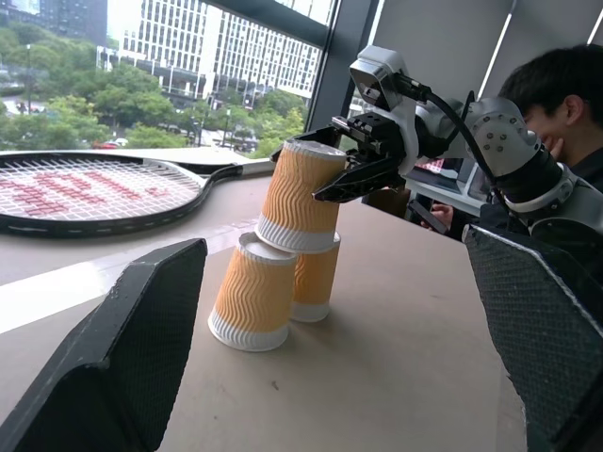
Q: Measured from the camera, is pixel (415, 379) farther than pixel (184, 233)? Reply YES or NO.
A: NO
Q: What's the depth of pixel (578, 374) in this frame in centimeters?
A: 6.1 cm
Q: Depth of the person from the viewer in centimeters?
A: 79.7 cm
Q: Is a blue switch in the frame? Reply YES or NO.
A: NO
